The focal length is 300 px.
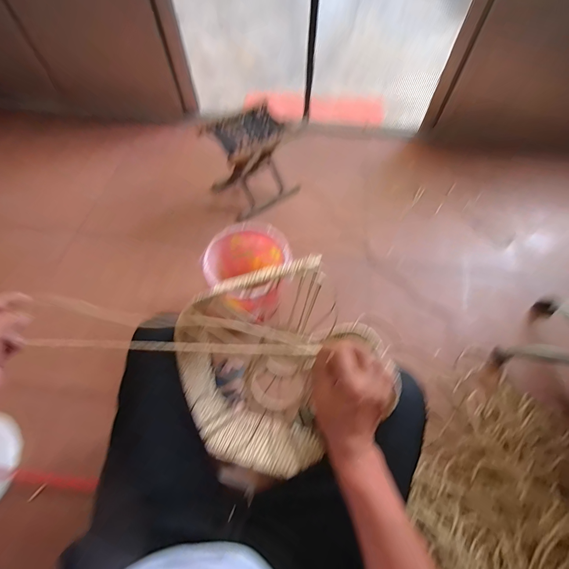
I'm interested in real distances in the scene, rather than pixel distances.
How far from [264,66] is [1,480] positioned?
2606 mm

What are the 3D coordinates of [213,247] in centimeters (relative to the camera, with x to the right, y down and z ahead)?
(-21.3, -11.1, 88.2)

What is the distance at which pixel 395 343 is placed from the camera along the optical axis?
0.969m

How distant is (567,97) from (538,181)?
1.118 ft

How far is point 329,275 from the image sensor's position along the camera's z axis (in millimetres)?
1093

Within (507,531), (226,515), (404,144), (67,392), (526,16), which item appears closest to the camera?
(226,515)

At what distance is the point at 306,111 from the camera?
61.40 inches

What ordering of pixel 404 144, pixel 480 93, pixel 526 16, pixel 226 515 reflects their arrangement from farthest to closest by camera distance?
pixel 404 144 > pixel 480 93 > pixel 526 16 > pixel 226 515

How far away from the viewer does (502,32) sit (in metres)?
1.118

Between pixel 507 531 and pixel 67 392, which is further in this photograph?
pixel 67 392

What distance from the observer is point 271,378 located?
59.0cm

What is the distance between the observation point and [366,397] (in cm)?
36.4

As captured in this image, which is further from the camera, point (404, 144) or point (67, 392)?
point (404, 144)

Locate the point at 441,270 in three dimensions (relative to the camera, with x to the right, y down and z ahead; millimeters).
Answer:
(592, -54, 1111)

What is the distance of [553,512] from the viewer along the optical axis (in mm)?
669

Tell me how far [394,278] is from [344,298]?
0.207m

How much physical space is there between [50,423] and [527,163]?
2.266 m

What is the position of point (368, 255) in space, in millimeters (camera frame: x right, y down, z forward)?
(322, -111, 1137)

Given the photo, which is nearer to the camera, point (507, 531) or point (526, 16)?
point (507, 531)

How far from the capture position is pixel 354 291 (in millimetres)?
1066

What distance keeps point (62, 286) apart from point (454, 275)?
1395 millimetres

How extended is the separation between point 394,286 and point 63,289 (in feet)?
3.786

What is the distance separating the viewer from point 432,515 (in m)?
0.674
